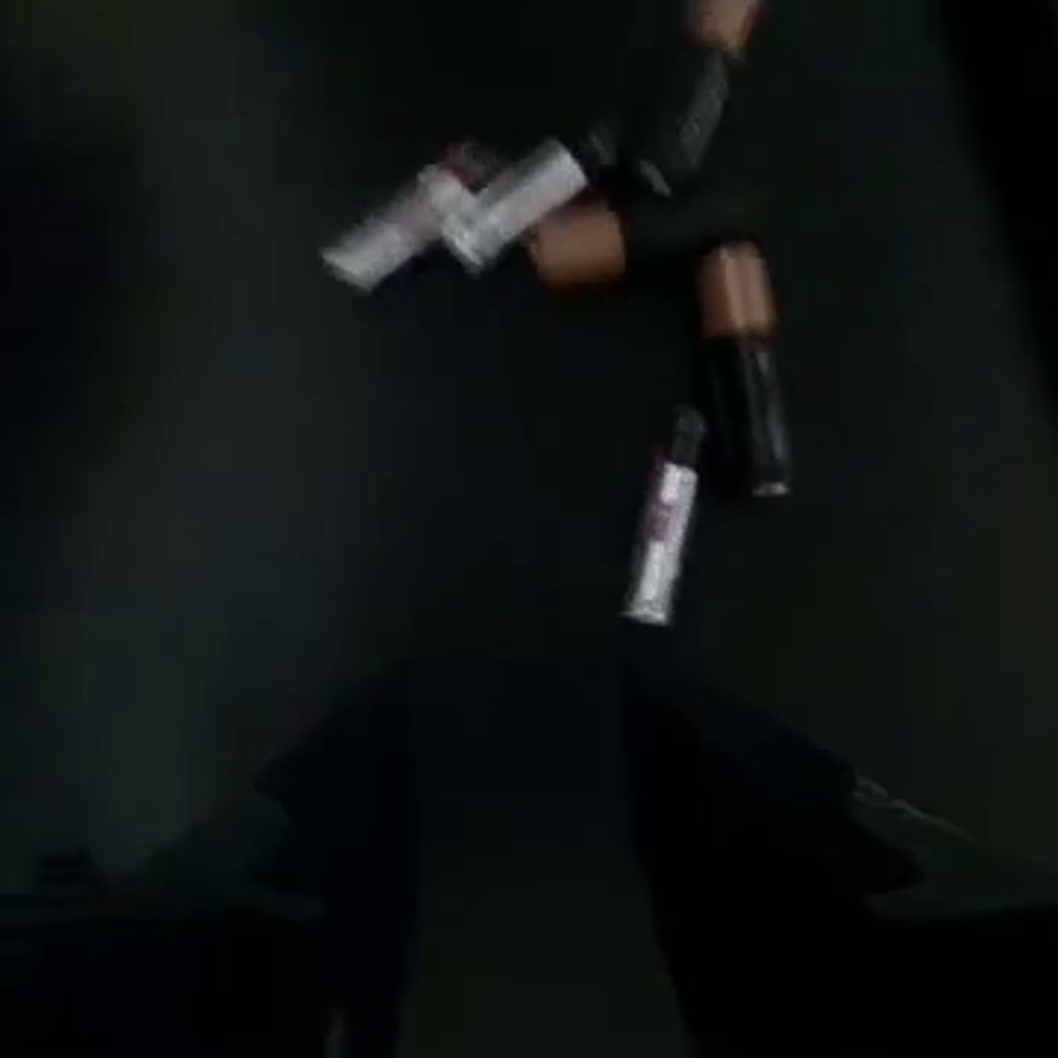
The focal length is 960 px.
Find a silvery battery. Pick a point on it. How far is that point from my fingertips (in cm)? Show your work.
Where the fingertips would meet: pixel (519, 695), depth ≈ 10.9 cm
Silvery battery: pixel (665, 536), depth ≈ 19.2 cm
Forward = object depth - fingertip depth = 19.2 - 10.9 = 8.3 cm
Right of the fingertips ≈ 3.7 cm
Down from the fingertips ≈ -1.8 cm
Distance = sqrt(forward^2 + right^2 + down^2) = sqrt(8.3^2 + 3.7^2 + (-1.8)^2) = 9.3 cm
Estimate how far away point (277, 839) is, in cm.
6.5
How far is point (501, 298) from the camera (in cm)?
20.4
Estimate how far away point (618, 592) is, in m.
0.196
